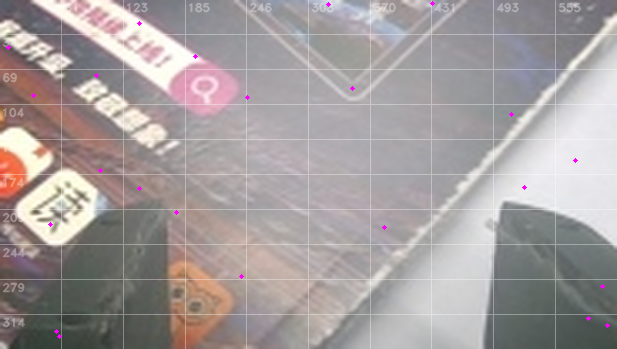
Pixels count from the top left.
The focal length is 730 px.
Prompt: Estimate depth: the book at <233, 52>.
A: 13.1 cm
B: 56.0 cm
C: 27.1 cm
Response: A

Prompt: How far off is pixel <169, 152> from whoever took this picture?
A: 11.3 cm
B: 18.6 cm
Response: A

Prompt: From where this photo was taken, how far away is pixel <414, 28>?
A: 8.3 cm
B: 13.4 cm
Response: B

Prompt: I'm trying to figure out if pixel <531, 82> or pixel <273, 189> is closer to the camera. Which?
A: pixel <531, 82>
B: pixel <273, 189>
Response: B

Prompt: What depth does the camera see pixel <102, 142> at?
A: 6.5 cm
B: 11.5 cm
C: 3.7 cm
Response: B

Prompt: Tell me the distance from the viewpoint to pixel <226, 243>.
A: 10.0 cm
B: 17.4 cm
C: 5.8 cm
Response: A

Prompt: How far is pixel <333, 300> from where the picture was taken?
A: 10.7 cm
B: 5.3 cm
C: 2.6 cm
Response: A

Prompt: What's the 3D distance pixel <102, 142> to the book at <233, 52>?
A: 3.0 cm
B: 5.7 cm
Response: A

